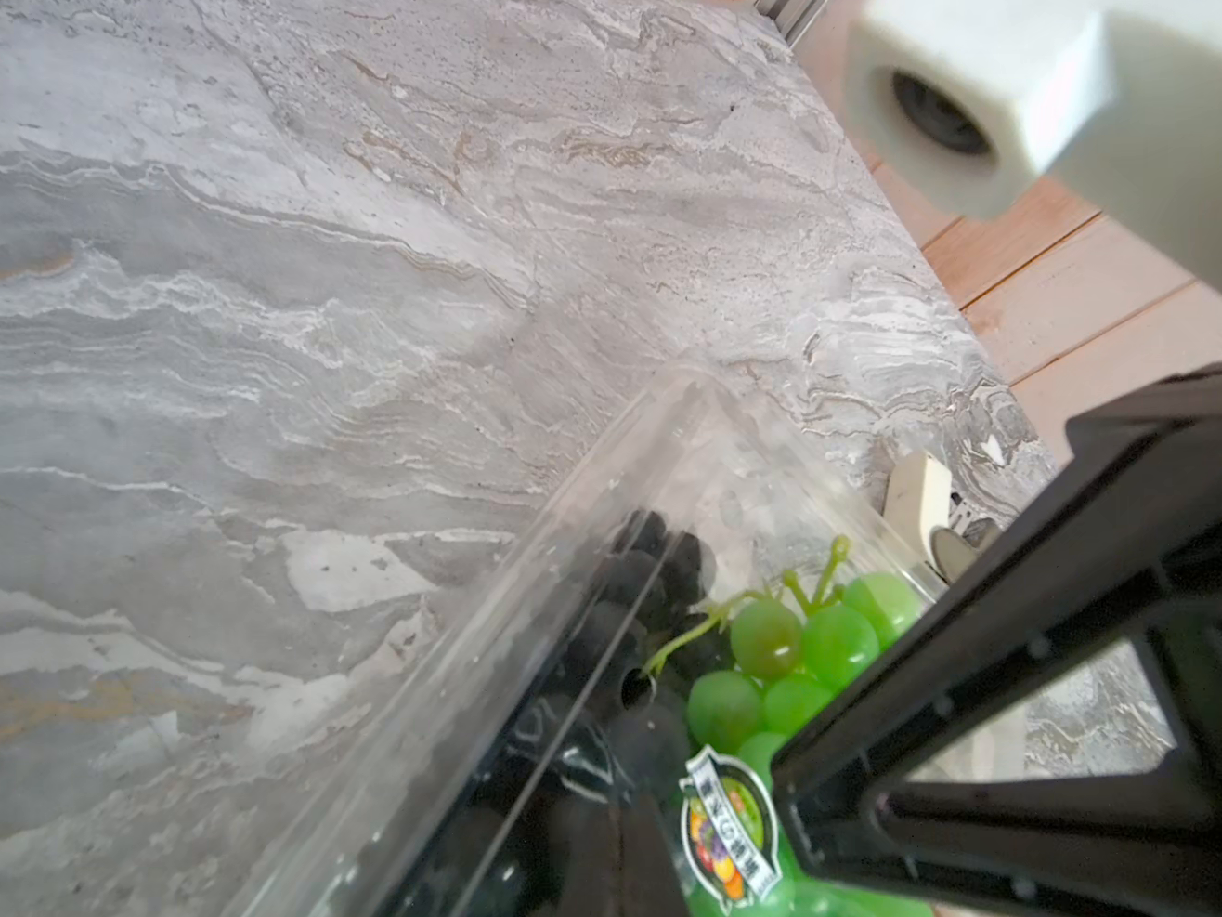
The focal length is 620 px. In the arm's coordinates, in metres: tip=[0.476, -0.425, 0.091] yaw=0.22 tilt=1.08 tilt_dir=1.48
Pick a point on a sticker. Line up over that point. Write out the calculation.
Sticker: pixel (732, 831)
Going straight down, the gripper lands at: (553, 830)
Gap right in the image ≈ 0.025 m
Gap up in the image ≈ -0.001 m
Image right, in the arm's axes = (cos(yaw), sin(yaw)) = (cos(0.22), sin(0.22)) = (0.976, 0.218)
Image up, in the arm's axes = (-sin(yaw), cos(yaw)) = (-0.218, 0.976)
Move = gap right × image right + gap up × image up = 0.025 × (0.976, 0.218) + (-0.001) × (-0.218, 0.976) = (0.025, 0.004) m
Target = tip + move = (0.476, -0.425) + (0.025, 0.004) = (0.501, -0.421) m
Distance to move = √(0.025² + 0.004²) = 0.025 m
Lined up to begin with (within 0.02 m)? 0.025 ≥ 0.02, so no
